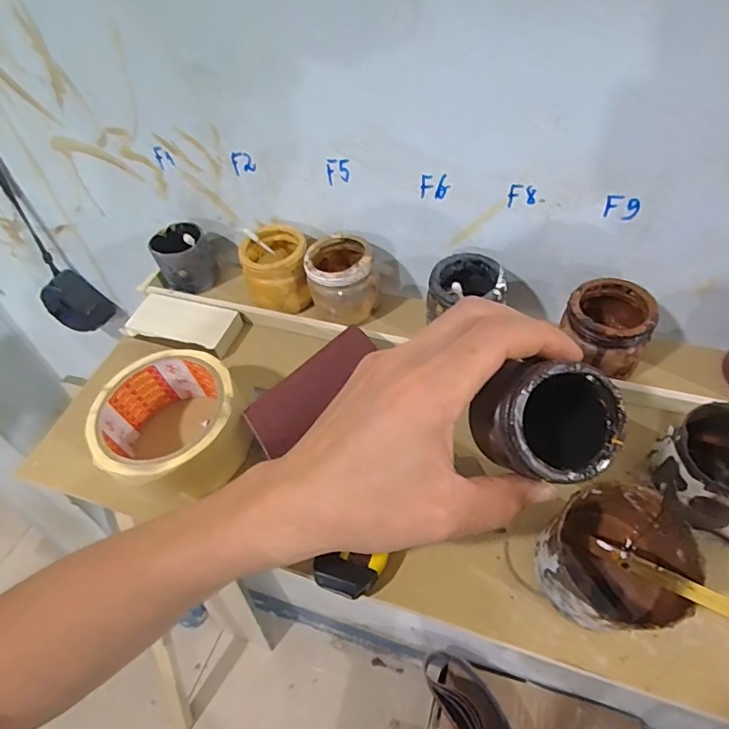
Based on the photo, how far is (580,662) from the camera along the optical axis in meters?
0.253

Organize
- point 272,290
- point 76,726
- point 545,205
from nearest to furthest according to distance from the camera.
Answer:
1. point 545,205
2. point 272,290
3. point 76,726

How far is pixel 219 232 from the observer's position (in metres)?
0.461

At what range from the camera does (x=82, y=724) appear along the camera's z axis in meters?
1.277

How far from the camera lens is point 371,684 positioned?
1347 millimetres

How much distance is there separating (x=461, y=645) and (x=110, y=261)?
3.678 ft

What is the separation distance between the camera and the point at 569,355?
8.88 inches

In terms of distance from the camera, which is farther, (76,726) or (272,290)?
(76,726)

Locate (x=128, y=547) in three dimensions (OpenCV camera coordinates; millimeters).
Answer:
(-126, 98, 264)

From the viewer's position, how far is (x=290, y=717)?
1.328 meters

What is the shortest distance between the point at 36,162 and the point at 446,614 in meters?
0.531

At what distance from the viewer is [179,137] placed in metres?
0.399

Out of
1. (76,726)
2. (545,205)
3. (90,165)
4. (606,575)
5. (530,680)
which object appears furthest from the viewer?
(76,726)

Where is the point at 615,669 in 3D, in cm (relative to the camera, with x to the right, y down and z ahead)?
(12.6, 15.4, 24.9)

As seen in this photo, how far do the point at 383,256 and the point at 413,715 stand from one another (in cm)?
133.6

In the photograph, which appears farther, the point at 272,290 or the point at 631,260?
the point at 272,290

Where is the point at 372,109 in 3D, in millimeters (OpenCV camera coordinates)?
(5, -169, 329)

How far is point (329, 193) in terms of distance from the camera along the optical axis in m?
0.390

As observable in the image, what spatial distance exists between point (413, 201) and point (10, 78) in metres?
0.351

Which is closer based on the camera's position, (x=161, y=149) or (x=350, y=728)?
(x=161, y=149)

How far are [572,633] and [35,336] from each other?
2.707 feet

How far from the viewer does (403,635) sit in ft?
4.011

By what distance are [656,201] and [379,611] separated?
117.8 cm
